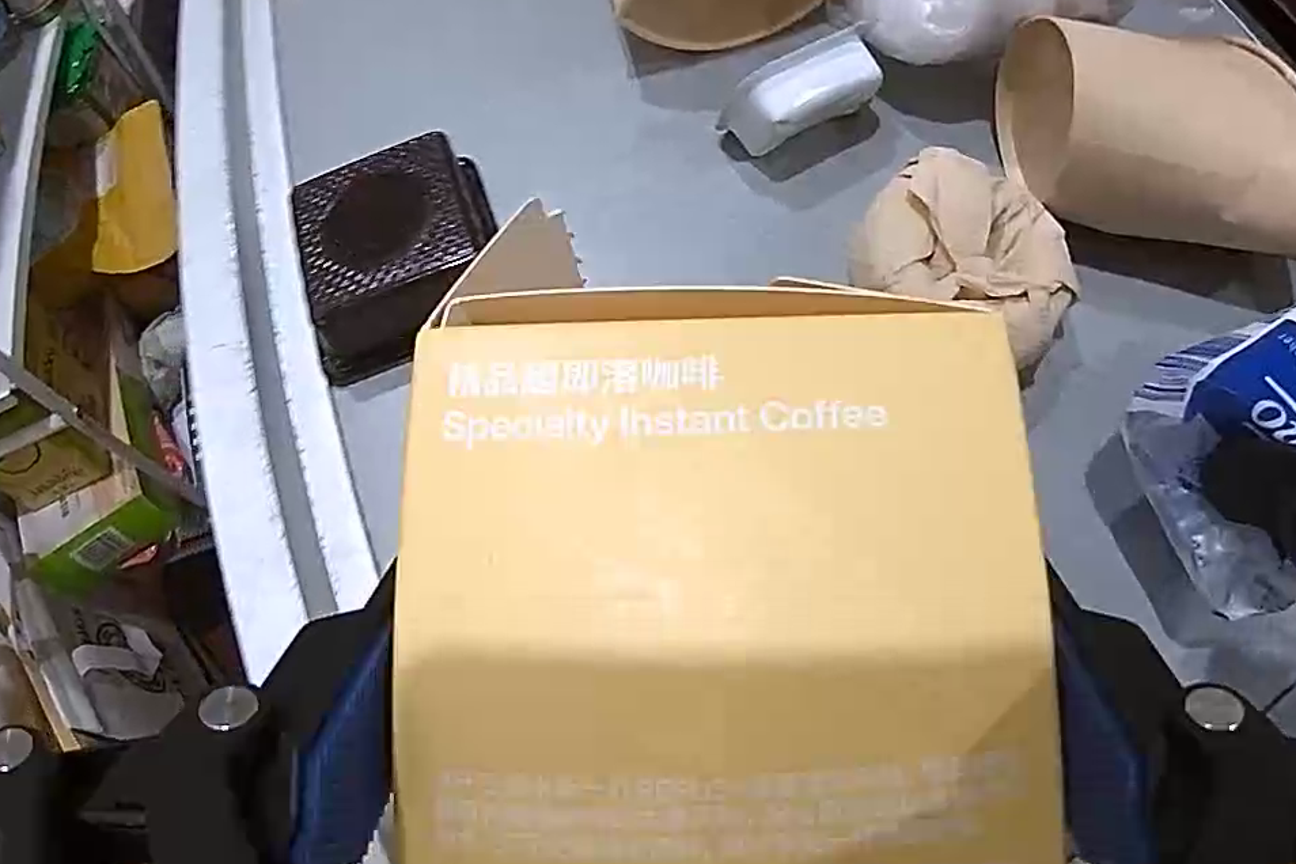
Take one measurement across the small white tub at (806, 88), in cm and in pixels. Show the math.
Real size ~ 4.7 cm
Opposite edges: (721, 132), (874, 56)
Size in the image = sqrt((874 - 721)**2 + (132 - 56)**2) = 171 px
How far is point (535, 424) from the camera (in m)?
0.092
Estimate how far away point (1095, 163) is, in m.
0.185
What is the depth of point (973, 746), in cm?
8.0
